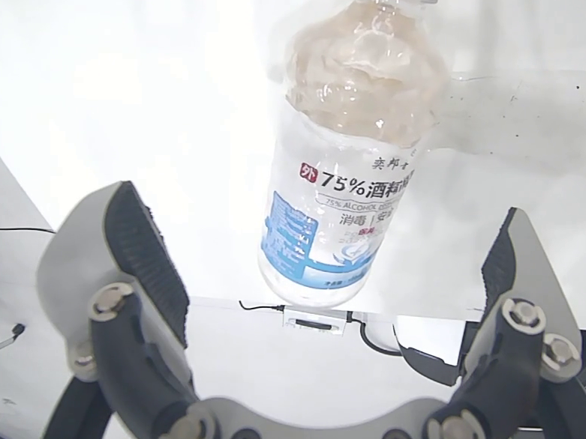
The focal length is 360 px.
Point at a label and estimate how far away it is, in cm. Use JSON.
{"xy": [336, 189], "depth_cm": 14.1}
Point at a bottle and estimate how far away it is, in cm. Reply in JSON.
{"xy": [366, 74], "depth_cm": 12.5}
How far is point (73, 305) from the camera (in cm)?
8.3
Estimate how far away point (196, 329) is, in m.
1.631
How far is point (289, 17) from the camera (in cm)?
16.0
